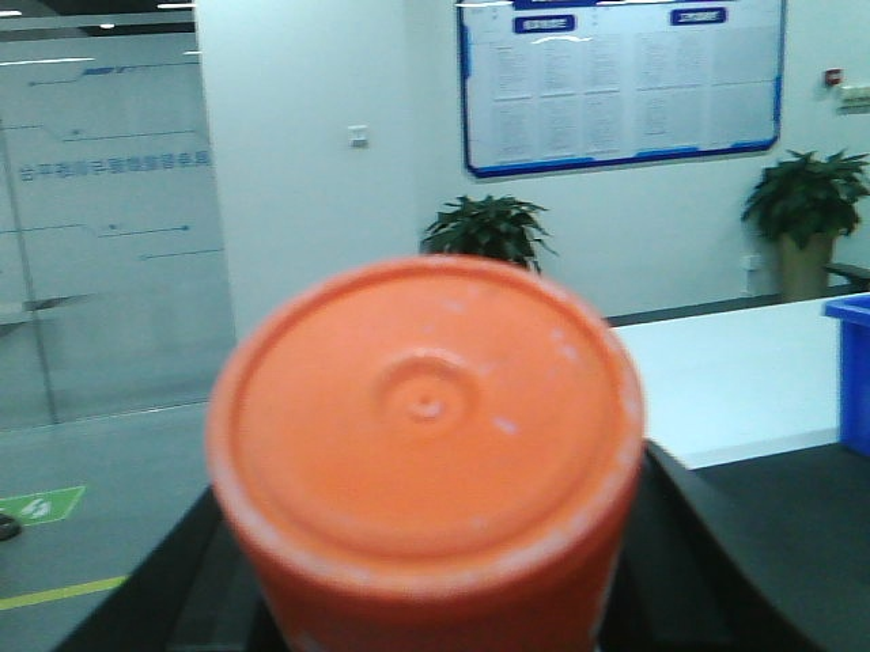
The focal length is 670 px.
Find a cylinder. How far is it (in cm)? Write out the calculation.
Position in the image: (424, 431)
Edges: (207, 453), (640, 453)
Size in pixels = 640 - 207 = 433 px
Real size ≈ 4.9 cm
Depth = focal length * real size / size in pixels = 670 * 4.9 / 433 = 7.6 cm
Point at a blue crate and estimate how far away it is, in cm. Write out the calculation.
Position in the image: (853, 309)
Edges: (846, 298), (846, 446)
Size in pixels = 446 - 298 = 148 px
Real size ≈ 18.3 cm
Depth = focal length * real size / size in pixels = 670 * 18.3 / 148 = 82.8 cm
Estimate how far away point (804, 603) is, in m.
0.070
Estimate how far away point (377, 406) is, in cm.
8.0
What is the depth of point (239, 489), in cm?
7.3
